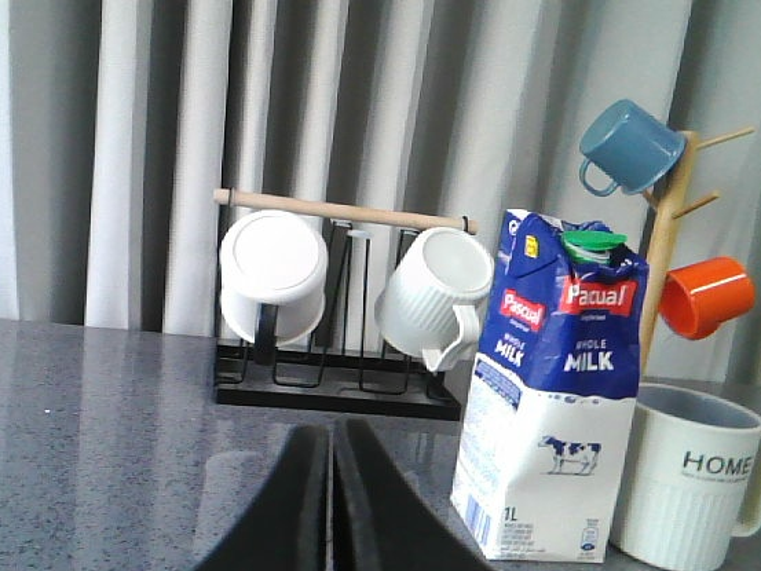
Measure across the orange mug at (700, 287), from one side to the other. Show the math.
Physical size ≈ 6.3 cm
Edges: (687, 266), (721, 321)
Size in pixels = √((721 − 687)² + (321 − 266)²) = 65 px
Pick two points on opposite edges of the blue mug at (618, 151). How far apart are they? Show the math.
Physical size ≈ 8.5 cm
Edges: (587, 131), (660, 178)
Size in pixels = √((660 − 587)² + (178 − 131)²) = 87 px
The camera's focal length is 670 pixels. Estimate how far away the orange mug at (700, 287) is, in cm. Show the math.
Distance from the camera = focal length × physical size ÷ size in pixels = 670 × 6.3 ÷ 65 = 64.9 cm
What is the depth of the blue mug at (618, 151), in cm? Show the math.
Distance from the camera = focal length × physical size ÷ size in pixels = 670 × 8.5 ÷ 87 = 65.5 cm
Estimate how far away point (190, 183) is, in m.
0.712
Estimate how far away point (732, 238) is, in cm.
79.7
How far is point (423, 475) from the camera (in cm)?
48.6
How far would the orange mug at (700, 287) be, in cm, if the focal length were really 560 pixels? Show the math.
Distance from the camera = focal length × physical size ÷ size in pixels = 560 × 6.3 ÷ 65 = 54.3 cm
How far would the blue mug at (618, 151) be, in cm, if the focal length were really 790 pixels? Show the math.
Distance from the camera = focal length × physical size ÷ size in pixels = 790 × 8.5 ÷ 87 = 77.2 cm
